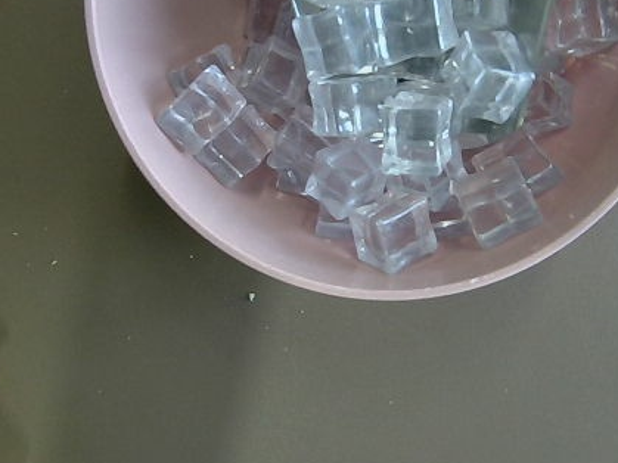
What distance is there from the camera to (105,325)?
1.122ft

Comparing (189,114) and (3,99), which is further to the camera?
(3,99)

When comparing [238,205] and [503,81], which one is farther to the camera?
[238,205]

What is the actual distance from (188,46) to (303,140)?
0.068 meters

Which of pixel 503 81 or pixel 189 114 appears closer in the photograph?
pixel 503 81

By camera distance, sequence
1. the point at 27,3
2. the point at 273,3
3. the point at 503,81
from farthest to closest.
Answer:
the point at 27,3 > the point at 273,3 > the point at 503,81

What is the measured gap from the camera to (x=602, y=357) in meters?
0.327

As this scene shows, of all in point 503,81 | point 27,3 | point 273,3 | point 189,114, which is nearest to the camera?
point 503,81

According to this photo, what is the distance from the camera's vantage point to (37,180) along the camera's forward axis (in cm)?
33.5

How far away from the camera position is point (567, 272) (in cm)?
32.3

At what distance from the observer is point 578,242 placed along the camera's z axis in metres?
0.321

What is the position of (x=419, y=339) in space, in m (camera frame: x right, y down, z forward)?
(0.054, 0.052, 0.332)

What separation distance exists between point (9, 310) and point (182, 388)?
95 mm

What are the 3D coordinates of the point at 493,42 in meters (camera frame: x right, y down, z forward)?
(0.062, -0.064, 0.228)

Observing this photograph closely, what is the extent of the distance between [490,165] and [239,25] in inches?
5.09

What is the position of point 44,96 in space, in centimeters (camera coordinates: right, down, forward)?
(-12.8, -6.6, 33.0)

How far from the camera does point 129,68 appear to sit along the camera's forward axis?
0.245m

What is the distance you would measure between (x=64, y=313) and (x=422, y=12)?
23.0 cm

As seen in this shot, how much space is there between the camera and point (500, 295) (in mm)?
327

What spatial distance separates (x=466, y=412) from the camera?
13.18 inches

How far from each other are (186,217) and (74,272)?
0.441 ft

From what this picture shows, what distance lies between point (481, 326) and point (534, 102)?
0.376 ft

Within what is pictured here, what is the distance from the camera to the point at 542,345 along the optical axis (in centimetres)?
32.8
